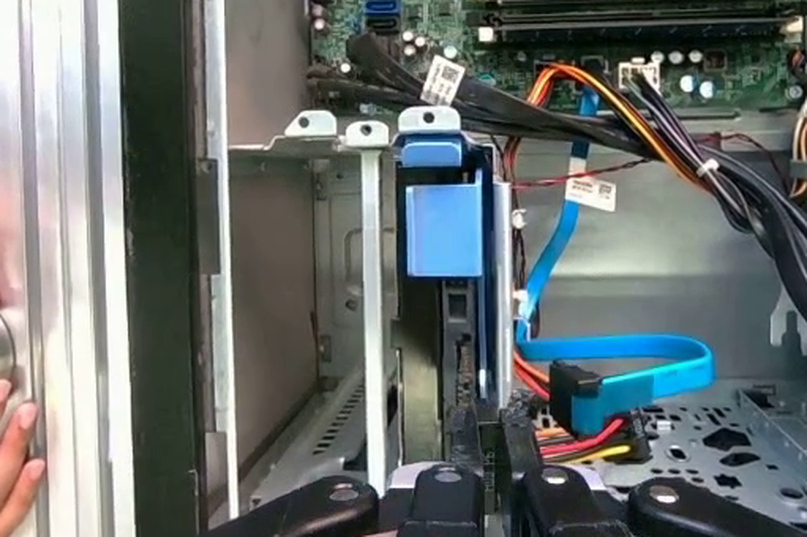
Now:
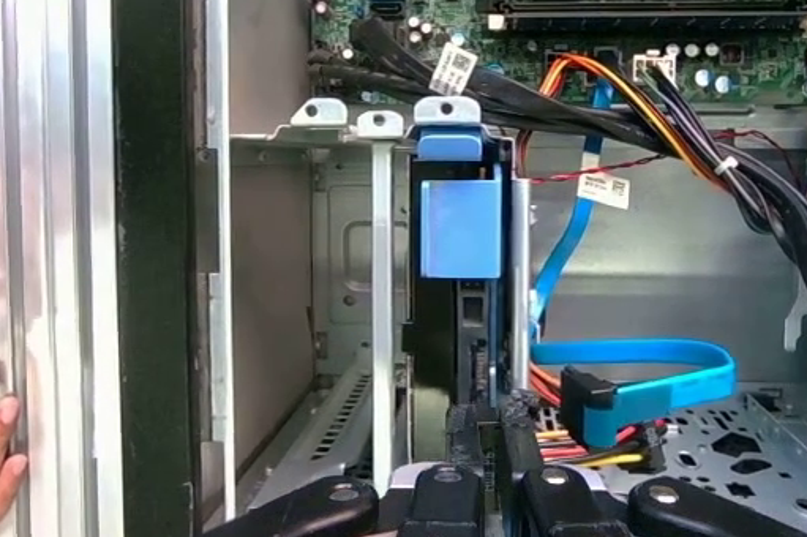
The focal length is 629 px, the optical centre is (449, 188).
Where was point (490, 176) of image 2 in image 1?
[472, 180]
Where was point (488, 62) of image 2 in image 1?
[480, 73]
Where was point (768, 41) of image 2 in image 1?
[751, 47]
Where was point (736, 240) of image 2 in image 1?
[724, 240]
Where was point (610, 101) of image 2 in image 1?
[596, 108]
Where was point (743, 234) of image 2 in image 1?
[729, 234]
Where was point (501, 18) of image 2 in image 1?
[491, 30]
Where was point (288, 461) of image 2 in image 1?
[289, 456]
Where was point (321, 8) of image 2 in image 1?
[319, 25]
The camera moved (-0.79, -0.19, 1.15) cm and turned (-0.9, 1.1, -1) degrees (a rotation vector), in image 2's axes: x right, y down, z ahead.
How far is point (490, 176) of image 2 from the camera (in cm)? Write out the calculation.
Same point in image 1: (472, 180)
Lens distortion: small
With the camera's turn undone = (472, 180) rotated by (0.9, -1.1, 1) degrees = (460, 170)
Shift in x = 460 - 490 = -30 px
Pixels from centre = 460 - 449 = 11 px
Depth = (focal length · move right - pixels from centre · move ahead) / shift = (629 · (-0.79) - 11 · 1.15) / (-30) = (-496.91 - 12.65) / (-30) = -509.56 / (-30) = 17.0 cm
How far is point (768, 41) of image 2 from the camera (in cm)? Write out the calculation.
Same point in image 1: (751, 47)
Lens distortion: small
With the camera's turn undone = (751, 47) rotated by (0.9, -1.1, 1) degrees = (740, 43)
Shift in x = 740 - 768 = -28 px
Pixels from centre = 740 - 449 = 291 px
Depth = (focal length · move right - pixels from centre · move ahead) / shift = (629 · (-0.79) - 291 · 1.15) / (-28) = (-496.91 - 334.65) / (-28) = -831.56 / (-28) = 29.7 cm
